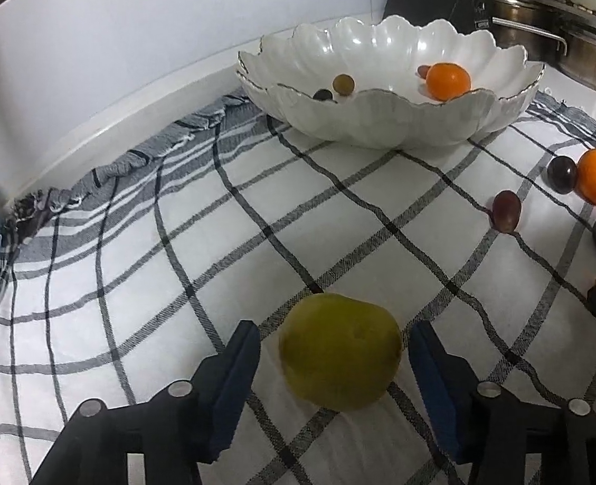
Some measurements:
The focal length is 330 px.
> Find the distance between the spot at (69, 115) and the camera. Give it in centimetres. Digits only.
27.6
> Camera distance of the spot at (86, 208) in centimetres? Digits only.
27.0
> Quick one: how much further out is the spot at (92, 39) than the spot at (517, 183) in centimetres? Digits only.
4.6
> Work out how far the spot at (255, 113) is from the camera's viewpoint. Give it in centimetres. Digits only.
32.4
